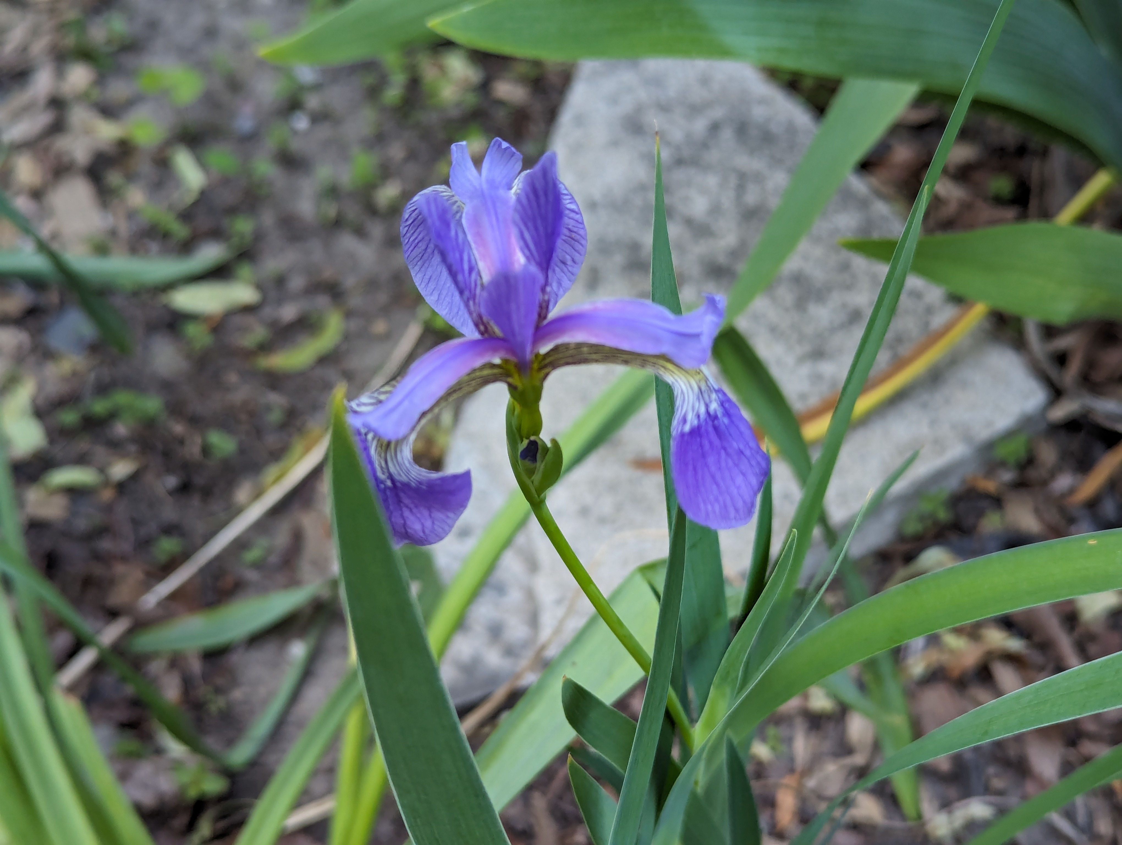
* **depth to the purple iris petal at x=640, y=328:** 22.0 centimetres.
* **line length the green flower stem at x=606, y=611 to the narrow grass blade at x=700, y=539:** 4.5 centimetres.
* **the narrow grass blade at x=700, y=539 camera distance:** 26.8 centimetres.
